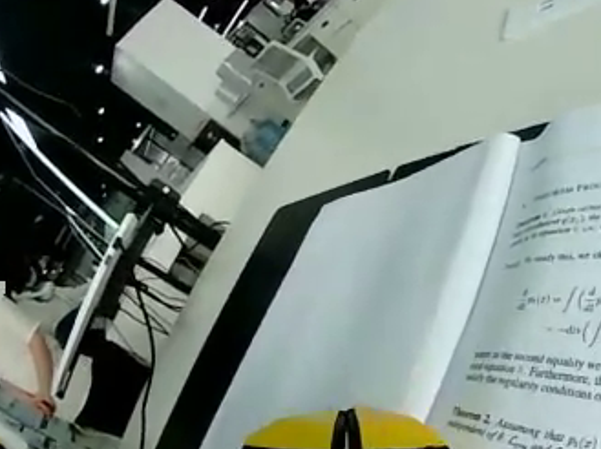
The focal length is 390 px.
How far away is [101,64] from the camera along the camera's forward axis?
13.459 feet

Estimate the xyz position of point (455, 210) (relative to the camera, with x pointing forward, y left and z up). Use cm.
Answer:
(15.7, -6.7, 0.6)

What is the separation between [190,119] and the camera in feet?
14.239

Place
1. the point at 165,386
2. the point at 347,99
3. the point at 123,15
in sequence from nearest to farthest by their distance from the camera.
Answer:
the point at 165,386 → the point at 347,99 → the point at 123,15

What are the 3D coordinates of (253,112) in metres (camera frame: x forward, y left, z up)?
(3.969, 0.517, 1.195)

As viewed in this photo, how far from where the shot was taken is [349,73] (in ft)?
1.818

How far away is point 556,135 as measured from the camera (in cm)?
12.3

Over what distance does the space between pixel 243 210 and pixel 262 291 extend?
10.06 inches

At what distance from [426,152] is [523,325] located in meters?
0.153

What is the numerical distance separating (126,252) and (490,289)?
466 mm

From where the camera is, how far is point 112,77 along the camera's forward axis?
439.3 cm

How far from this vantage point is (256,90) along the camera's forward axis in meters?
3.567

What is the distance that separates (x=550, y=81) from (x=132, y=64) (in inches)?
186.47

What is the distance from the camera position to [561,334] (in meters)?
0.082

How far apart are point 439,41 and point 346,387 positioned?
0.335 m

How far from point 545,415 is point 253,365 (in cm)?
19.9

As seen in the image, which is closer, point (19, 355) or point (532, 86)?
point (532, 86)

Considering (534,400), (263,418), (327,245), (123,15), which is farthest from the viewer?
(123,15)

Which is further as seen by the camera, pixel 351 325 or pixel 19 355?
pixel 19 355

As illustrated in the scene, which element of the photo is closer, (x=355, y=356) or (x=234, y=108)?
(x=355, y=356)

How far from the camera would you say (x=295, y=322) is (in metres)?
0.231

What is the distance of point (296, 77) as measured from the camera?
306.2 cm

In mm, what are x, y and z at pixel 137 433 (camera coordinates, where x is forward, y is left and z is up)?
(396, 208, -253)
